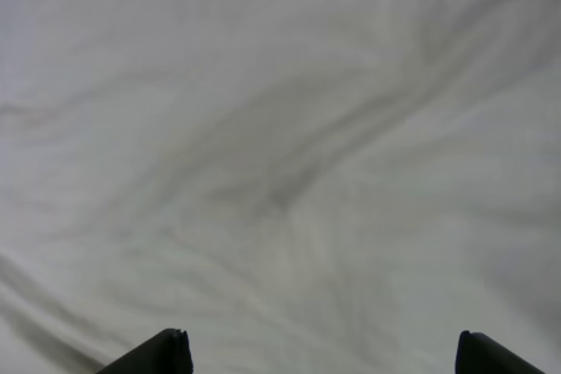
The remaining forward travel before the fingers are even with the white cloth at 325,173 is 9.7 centimeters.
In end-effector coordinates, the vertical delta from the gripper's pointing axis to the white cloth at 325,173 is 0.9 centimeters up.
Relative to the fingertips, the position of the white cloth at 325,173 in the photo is higher.
